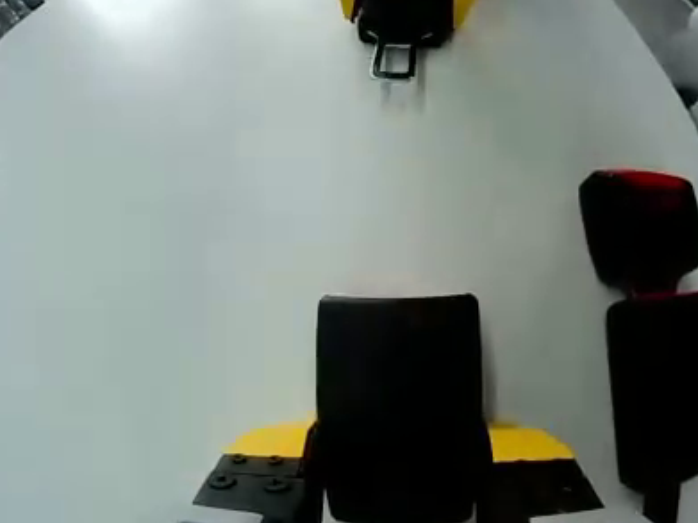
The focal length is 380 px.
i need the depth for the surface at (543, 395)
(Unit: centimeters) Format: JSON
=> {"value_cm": 12.3}
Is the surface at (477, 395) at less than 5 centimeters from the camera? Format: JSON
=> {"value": false}
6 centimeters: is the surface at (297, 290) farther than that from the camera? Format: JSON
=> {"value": true}
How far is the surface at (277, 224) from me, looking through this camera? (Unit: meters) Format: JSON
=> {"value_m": 0.160}
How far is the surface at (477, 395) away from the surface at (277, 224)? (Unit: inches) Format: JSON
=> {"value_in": 4.2}
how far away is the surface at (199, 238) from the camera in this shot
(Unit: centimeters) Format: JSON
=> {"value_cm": 16.4}
